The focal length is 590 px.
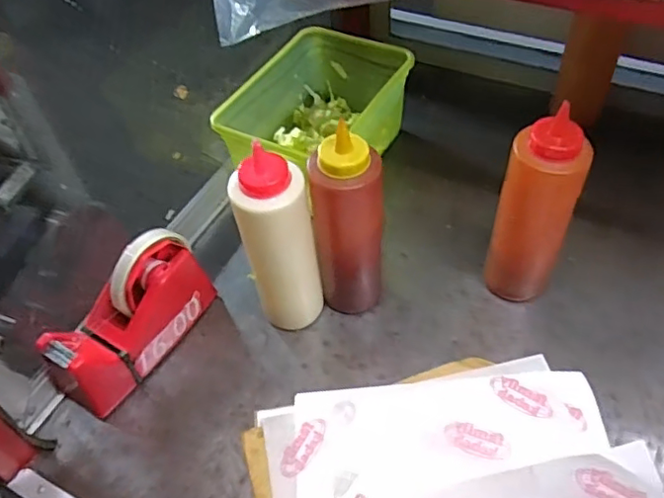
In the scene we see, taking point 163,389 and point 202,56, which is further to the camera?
point 202,56

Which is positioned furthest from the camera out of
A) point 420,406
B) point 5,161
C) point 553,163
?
point 5,161

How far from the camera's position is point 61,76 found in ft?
6.96

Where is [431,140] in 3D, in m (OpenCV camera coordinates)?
(0.125, -0.136, 0.743)

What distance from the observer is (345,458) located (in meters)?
0.48

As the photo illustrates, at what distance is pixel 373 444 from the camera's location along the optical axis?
489mm

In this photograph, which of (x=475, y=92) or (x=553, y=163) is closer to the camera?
(x=553, y=163)

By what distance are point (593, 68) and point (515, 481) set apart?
0.47 metres

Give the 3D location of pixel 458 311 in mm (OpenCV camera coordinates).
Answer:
(122, 60, 570)

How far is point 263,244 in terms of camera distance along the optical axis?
0.47 metres

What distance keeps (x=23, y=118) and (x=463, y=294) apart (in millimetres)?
1910

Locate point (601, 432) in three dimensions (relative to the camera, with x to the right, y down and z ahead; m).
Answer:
(0.217, 0.148, 0.478)

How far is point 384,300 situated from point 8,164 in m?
1.84

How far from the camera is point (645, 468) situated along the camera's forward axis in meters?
0.42

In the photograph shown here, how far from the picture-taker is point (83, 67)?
214.9 cm

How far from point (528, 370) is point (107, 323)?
1.217ft

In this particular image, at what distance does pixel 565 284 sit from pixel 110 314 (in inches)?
16.97

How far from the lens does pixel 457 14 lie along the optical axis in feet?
2.45

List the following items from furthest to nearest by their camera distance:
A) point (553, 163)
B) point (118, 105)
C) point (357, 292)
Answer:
point (118, 105)
point (357, 292)
point (553, 163)

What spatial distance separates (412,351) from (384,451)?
0.331 feet

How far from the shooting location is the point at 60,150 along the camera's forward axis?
220.7 cm

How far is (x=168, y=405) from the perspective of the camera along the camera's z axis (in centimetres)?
53.9

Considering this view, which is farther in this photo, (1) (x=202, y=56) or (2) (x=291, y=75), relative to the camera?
(1) (x=202, y=56)
